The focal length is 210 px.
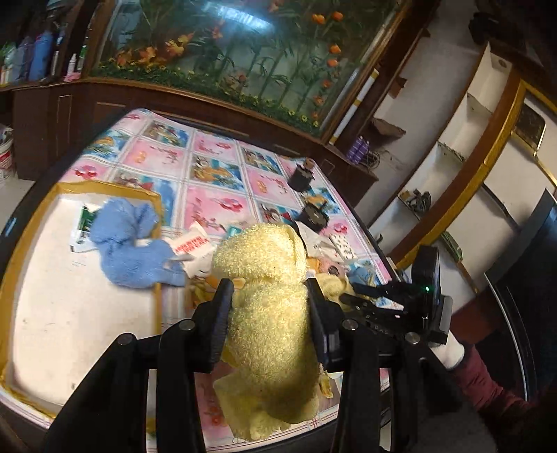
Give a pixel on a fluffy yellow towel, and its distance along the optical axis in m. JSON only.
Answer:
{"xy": [267, 313], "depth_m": 0.095}

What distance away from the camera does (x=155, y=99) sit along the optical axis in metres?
0.985

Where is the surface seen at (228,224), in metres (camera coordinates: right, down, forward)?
(-0.070, -0.008, 0.374)

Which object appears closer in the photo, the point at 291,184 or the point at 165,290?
the point at 165,290

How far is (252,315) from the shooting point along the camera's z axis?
0.095 m

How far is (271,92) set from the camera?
125.8cm

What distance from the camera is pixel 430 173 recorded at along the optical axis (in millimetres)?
1183

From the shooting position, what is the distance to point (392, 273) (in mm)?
514

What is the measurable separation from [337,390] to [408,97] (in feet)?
7.227

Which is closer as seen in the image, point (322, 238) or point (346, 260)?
point (322, 238)

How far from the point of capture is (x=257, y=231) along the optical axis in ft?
0.486

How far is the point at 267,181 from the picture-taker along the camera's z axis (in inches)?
22.51

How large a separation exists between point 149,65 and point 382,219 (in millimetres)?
1898

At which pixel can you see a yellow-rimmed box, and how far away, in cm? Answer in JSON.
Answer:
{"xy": [104, 187], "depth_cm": 24.2}

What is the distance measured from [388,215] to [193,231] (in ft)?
4.901

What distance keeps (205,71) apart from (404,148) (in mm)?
1653

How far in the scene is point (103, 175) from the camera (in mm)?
303

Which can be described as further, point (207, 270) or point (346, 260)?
point (346, 260)

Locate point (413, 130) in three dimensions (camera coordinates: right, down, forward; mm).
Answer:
(1245, -843, 1397)

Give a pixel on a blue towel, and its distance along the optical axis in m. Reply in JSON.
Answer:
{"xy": [130, 245], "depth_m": 0.198}
